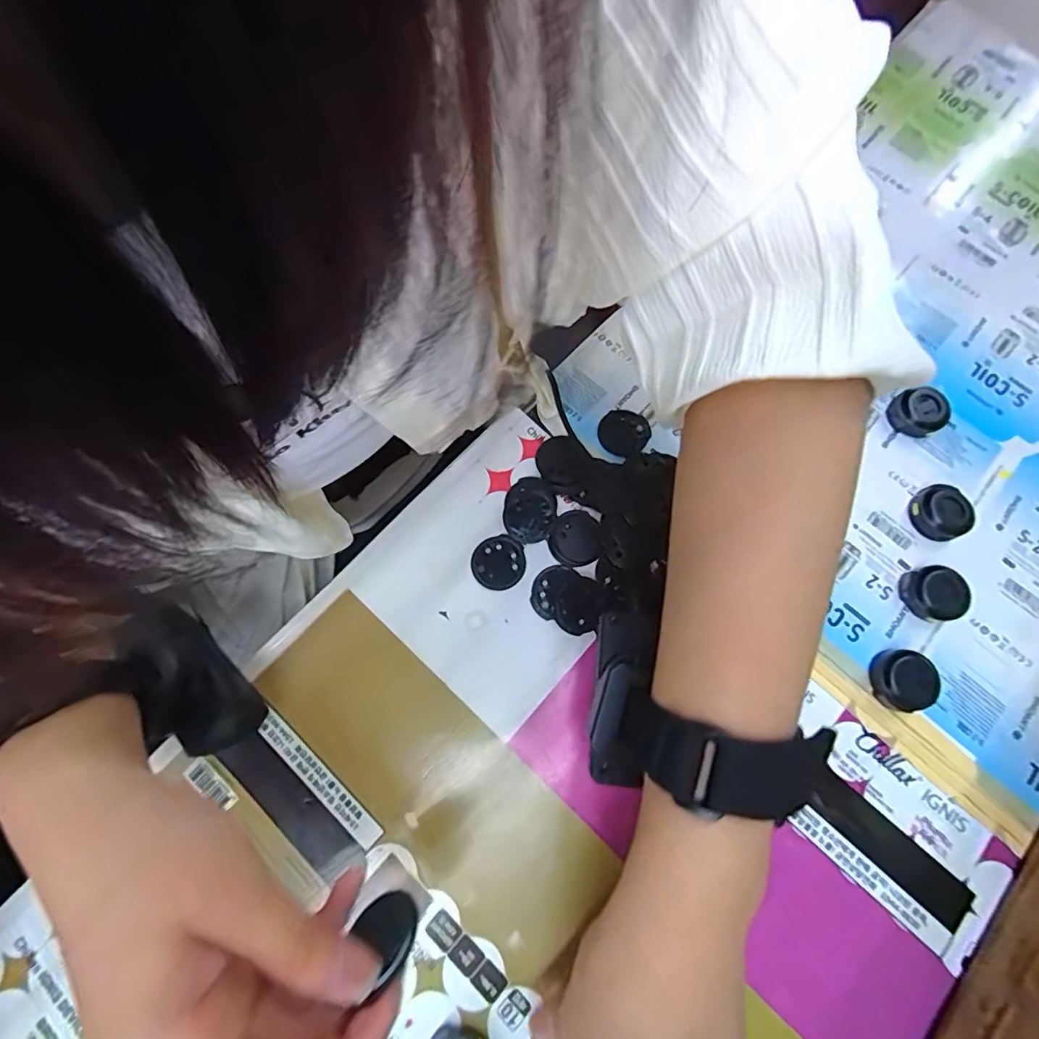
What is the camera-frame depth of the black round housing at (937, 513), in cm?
30.3
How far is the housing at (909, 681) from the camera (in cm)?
27.5
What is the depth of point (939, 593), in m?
0.282
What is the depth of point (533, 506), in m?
0.299
